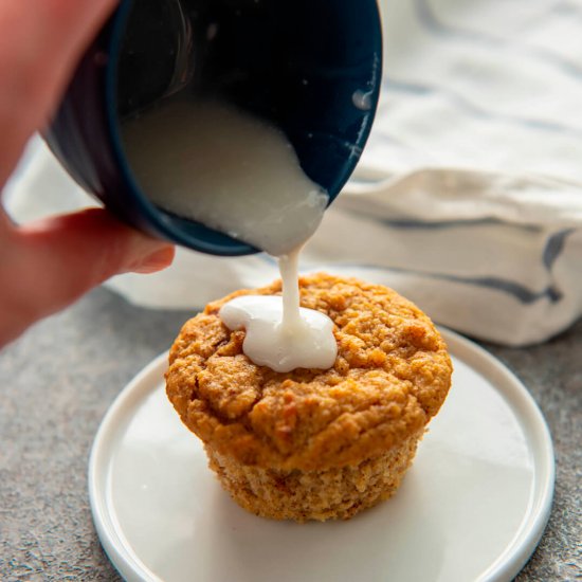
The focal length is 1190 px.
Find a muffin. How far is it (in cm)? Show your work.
Pixel: (314, 408)
Edges: (194, 432), (450, 368)
Span in pixels = √((450 − 194)² + (432 − 368)²) = 264 px
True span ≈ 7.0 cm
Distance from the camera = focal length × true span / span in pixels = 1190 × 7.0 / 264 = 31.6 cm
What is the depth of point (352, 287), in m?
0.351
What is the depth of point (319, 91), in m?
0.313
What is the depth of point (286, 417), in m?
0.302
